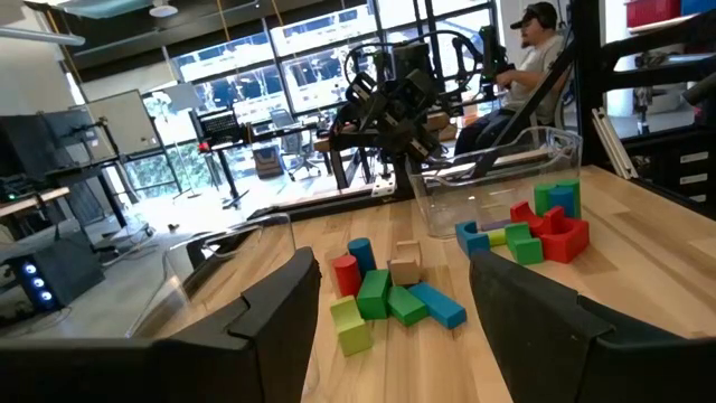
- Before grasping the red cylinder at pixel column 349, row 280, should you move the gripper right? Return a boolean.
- false
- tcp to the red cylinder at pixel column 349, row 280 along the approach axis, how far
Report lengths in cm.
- 27.5 centimetres
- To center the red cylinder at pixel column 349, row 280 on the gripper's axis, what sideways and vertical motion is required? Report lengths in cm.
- 2.5 centimetres left / 17.3 centimetres down
